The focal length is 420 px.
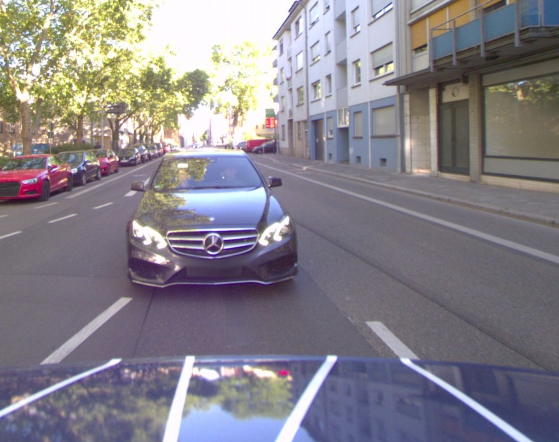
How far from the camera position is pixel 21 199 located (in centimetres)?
1058

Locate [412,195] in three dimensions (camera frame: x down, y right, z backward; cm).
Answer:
(-86, 373, -1357)

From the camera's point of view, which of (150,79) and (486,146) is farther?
(150,79)

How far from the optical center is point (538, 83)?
12.4m

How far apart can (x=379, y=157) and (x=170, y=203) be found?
1678 centimetres

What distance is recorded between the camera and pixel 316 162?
30.3m

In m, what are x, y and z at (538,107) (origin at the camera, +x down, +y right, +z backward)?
(-3.59, 7.65, -14.32)

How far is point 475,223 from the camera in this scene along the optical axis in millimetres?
9621

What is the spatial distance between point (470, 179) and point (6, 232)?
44.9 ft

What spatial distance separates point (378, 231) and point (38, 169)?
32.1 ft

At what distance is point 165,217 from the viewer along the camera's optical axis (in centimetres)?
469

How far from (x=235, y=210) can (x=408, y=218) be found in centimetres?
613

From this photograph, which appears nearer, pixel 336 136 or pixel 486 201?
pixel 486 201

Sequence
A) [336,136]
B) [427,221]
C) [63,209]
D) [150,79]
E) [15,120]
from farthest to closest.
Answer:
[15,120] > [150,79] > [336,136] > [63,209] > [427,221]

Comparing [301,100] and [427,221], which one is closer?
[427,221]

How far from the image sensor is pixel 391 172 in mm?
20095

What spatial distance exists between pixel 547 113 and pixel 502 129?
4.81 ft

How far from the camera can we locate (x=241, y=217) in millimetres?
4686

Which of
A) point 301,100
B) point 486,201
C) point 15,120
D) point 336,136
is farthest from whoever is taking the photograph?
point 15,120

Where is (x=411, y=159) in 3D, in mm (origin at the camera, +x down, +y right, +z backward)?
(-2642, 5080, -18280)

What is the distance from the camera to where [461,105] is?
1494 centimetres

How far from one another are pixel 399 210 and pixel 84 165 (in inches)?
475

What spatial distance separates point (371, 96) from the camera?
2139cm
